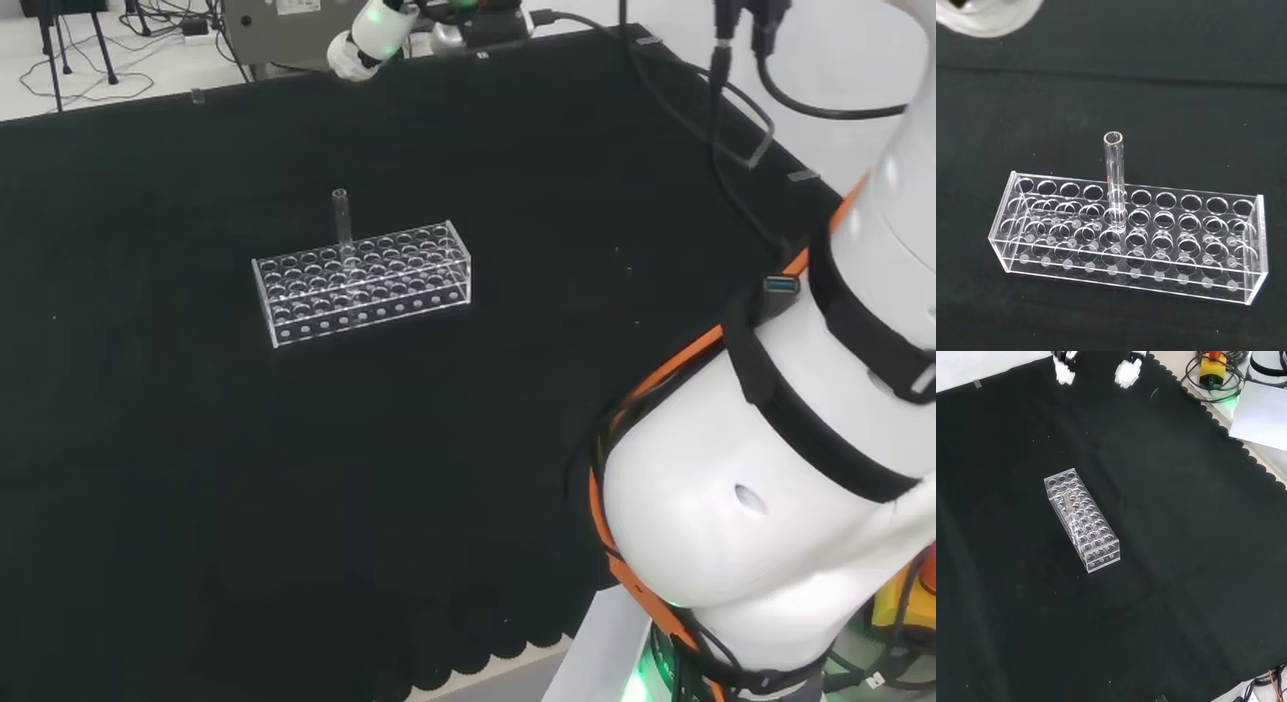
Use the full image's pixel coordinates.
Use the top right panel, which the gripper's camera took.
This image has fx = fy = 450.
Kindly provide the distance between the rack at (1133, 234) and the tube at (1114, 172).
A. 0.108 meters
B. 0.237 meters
A.
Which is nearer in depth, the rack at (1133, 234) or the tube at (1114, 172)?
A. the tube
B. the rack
A.
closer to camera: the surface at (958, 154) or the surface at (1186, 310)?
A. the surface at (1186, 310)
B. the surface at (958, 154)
A.
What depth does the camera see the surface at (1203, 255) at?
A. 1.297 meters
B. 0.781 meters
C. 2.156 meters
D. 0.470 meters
D.
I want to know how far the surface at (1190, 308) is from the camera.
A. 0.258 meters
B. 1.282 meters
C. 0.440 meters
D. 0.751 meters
C.
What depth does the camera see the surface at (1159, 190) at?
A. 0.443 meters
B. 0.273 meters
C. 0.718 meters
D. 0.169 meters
A.
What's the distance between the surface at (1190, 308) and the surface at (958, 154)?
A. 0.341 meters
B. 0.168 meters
A.
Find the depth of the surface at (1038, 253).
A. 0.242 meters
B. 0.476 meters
B.
